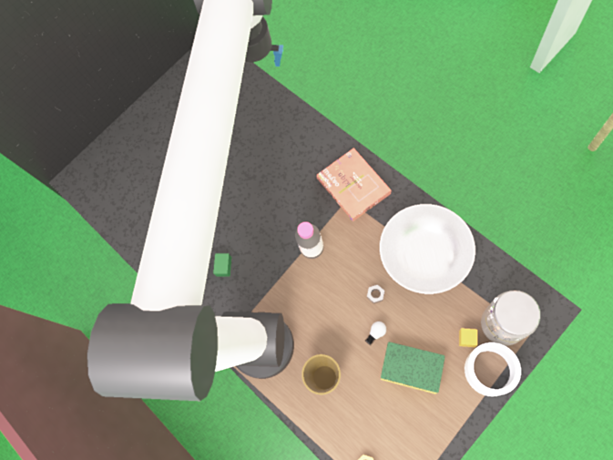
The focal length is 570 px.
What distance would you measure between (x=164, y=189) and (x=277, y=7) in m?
1.89

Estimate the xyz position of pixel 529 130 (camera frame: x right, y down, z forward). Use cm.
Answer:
(79.3, -35.3, 205.1)

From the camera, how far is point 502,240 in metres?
1.94

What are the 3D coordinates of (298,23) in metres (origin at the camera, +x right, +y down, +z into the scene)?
(-0.034, -0.842, 2.319)

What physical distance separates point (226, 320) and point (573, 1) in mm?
1564

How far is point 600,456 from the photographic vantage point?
1704 mm

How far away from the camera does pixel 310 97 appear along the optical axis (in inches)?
86.72

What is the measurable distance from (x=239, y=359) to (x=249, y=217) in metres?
0.48

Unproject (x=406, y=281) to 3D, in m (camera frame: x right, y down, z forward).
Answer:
(0.203, 0.105, 1.173)

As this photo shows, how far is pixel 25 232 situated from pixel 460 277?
171.1cm

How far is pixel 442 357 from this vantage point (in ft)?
3.67

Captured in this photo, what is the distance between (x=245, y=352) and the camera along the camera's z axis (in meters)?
0.89

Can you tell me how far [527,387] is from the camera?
5.859 ft

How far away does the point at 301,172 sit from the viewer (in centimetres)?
131.1

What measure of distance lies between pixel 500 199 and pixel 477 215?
99mm

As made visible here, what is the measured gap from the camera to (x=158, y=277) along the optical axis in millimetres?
624

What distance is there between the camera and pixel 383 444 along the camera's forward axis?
110.9cm

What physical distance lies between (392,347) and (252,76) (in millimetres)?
732
